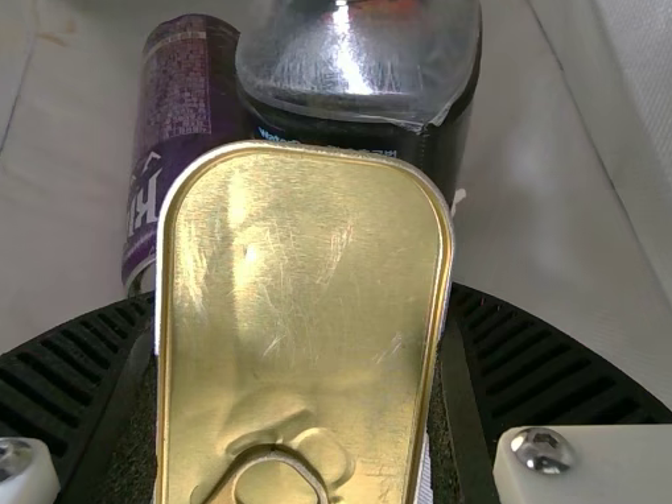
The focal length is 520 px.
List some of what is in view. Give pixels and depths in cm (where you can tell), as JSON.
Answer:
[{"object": "bottle", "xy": [359, 61]}, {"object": "tin", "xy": [299, 277], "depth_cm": 10.0}]

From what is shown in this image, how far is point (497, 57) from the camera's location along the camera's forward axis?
28.3cm

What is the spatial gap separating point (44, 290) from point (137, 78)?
0.431 ft

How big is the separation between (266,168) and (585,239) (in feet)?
0.621

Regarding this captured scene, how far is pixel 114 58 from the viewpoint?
1.007 ft

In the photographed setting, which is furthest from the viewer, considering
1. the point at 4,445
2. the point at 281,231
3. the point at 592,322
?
the point at 592,322

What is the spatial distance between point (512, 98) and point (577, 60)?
0.044 m

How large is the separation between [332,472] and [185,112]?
16.4cm

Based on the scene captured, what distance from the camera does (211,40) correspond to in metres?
0.240

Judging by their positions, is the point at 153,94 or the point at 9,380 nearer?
the point at 9,380

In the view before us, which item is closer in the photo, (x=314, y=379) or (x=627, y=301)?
(x=314, y=379)

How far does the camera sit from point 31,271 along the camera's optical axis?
0.254 meters

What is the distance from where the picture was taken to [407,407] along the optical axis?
104 mm

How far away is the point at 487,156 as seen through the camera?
25.9 centimetres

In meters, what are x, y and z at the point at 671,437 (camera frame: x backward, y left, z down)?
(-0.062, -0.041, 0.023)

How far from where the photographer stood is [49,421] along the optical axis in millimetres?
74

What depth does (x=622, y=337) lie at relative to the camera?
0.715 feet

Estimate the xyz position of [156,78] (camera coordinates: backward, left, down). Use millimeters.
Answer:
(-233, 80, -78)
